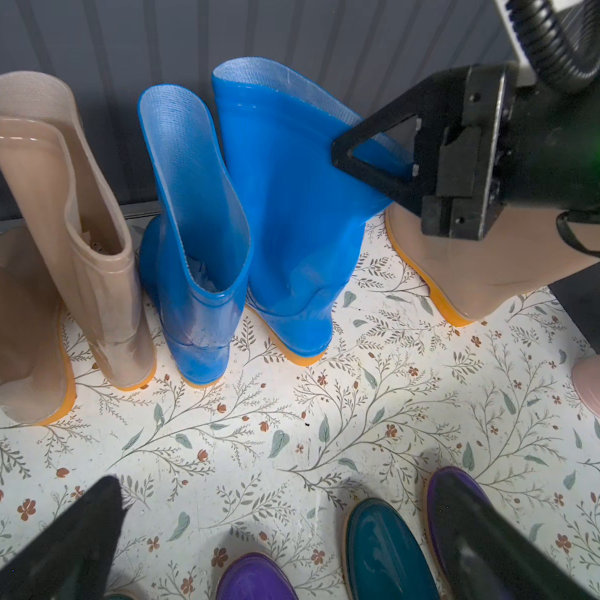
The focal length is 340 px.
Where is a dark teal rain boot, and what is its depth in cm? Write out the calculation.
Location: (386, 567)
Opposite edges: (344, 549), (420, 549)
Apparent size = 420 - 344 = 76 px
Actual size: about 7.9 cm
Depth = focal length * actual size / apparent size = 340 * 7.9 / 76 = 35.3 cm
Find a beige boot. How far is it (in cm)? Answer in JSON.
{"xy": [23, 105], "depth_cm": 21.4}
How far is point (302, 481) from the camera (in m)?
0.388
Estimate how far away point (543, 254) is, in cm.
37.4
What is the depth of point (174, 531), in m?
0.345
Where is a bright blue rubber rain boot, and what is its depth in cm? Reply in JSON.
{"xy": [310, 207], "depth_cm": 26.0}
